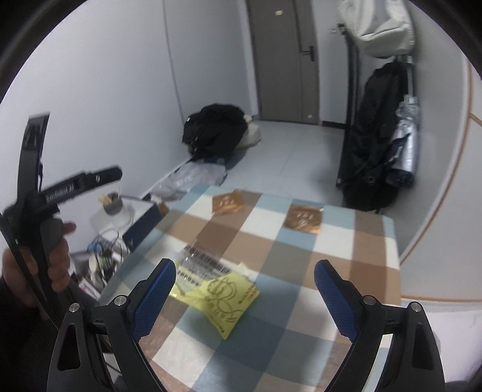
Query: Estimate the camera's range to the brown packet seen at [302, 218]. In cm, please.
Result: 30.5
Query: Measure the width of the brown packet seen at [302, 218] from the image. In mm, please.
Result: 61
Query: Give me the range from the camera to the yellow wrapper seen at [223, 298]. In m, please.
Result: 0.198
